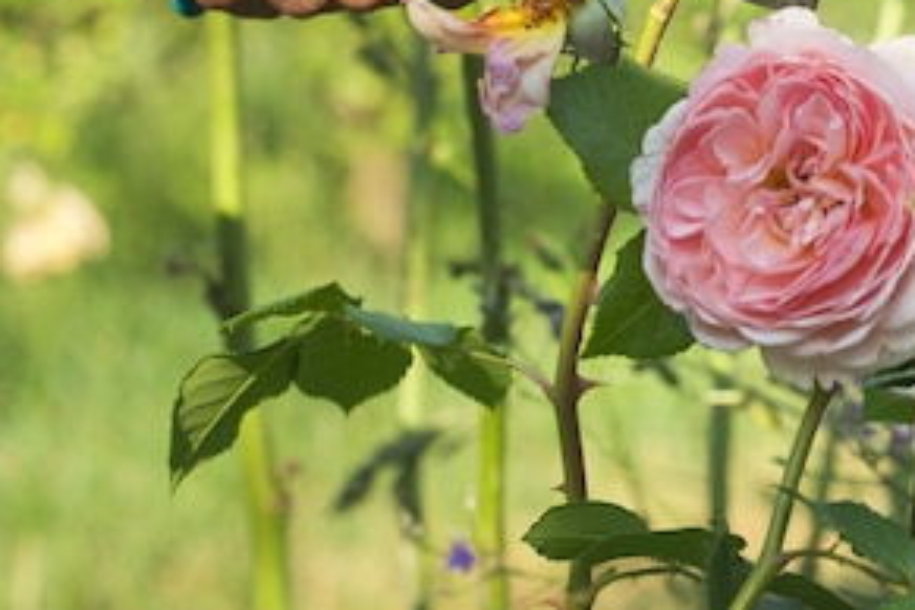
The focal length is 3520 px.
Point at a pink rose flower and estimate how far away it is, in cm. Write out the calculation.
Pixel: (809, 199)
Opposite edges: (803, 382), (815, 20)
Apparent span = sqrt((815 - 803)^2 + (382 - 20)^2) = 362 px
Real span ≈ 7.1 cm
Distance = focal length * real span / apparent span = 3520 * 7.1 / 362 = 69.0 cm
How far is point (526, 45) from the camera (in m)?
0.737
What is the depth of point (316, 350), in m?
0.765
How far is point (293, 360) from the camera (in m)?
0.770
